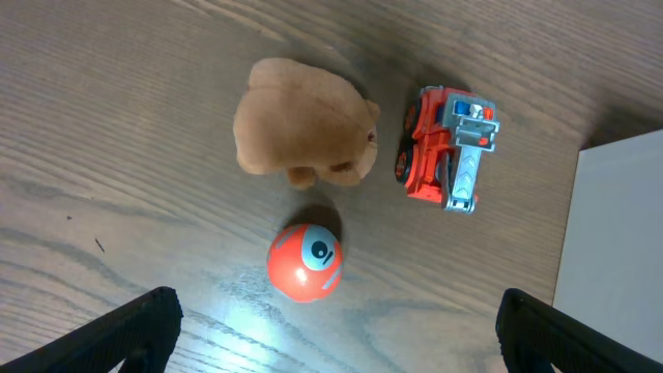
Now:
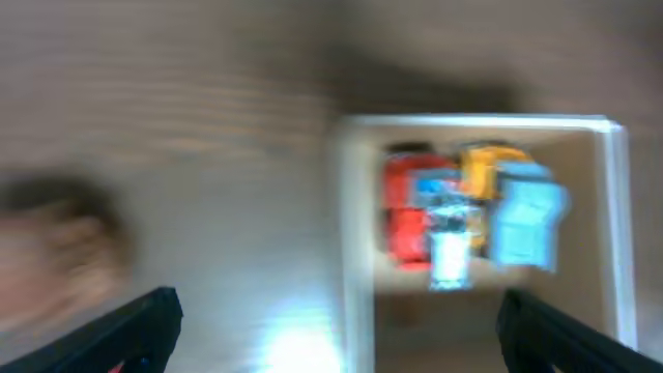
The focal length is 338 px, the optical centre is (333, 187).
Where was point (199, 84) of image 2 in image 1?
[460, 34]
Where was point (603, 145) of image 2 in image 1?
out of view
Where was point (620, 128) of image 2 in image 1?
out of view
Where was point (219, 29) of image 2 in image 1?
out of view
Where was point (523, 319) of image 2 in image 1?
on the gripper
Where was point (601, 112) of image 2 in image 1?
out of view
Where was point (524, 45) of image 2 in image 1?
out of view
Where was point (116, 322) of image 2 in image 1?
on the gripper
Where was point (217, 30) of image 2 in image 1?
out of view
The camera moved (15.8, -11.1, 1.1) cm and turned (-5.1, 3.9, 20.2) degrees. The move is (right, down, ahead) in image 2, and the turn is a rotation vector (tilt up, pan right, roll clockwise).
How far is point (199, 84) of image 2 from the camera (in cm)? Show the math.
Same point in image 1: (460, 34)
Lens distortion: small
Corrected for the turn = (460, 34) rotated by (5.1, -3.9, -20.2) degrees = (373, -33)
Shift in x = 373 − 199 = 174 px
Pixels from centre = 373 − 333 = 40 px
Depth = (focal length × move right − pixels from centre × move ahead) ÷ shift = (338 × 15.8 − 40 × 1.1) ÷ 174 = (5340.4 − 44) ÷ 174 = 5296.4 ÷ 174 = 30.4 cm
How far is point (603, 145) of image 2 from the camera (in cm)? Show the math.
Same point in image 1: out of view, so can't triangulate
Depth by eye ≈ 23.7 cm
